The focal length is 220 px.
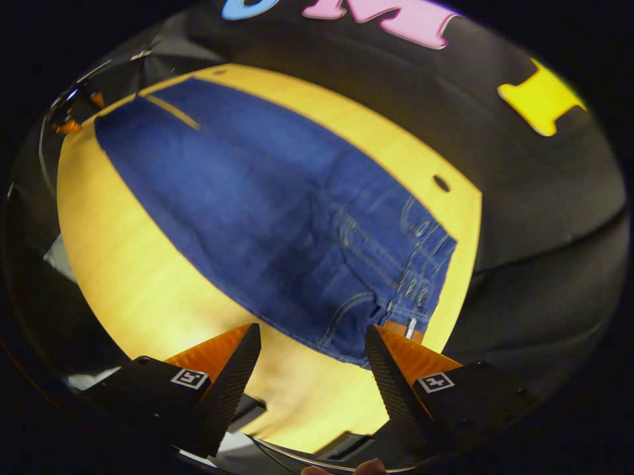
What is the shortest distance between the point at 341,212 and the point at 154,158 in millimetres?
297

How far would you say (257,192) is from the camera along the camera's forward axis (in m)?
0.248

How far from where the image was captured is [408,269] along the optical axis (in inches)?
10.11

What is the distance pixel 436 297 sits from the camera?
0.255 metres

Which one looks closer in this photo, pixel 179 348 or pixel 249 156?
pixel 179 348

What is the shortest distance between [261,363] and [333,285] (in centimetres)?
12.1

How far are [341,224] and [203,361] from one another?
0.718 feet

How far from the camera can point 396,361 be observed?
8.8 cm

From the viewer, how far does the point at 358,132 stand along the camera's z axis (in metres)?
0.373

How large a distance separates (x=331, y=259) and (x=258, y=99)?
1.314ft

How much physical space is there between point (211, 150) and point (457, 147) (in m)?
0.512

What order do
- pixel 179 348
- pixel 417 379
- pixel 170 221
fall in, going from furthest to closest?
pixel 170 221, pixel 179 348, pixel 417 379

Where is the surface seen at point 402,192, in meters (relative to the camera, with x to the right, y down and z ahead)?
(0.139, -0.084, 0.317)

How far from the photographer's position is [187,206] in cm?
21.4

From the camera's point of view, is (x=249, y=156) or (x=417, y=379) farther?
(x=249, y=156)

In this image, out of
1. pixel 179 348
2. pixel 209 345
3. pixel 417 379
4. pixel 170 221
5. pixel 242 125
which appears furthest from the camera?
pixel 242 125

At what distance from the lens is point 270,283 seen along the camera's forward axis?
0.675ft

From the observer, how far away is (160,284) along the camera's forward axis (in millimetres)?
166

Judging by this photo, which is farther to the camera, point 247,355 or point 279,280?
point 279,280

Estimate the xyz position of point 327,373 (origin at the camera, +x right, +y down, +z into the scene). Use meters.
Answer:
(0.013, 0.163, 0.180)

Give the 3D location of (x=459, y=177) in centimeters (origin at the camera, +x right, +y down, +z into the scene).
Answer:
(35.8, -17.3, 42.2)

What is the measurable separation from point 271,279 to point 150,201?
0.632 feet

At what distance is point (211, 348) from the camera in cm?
9.3
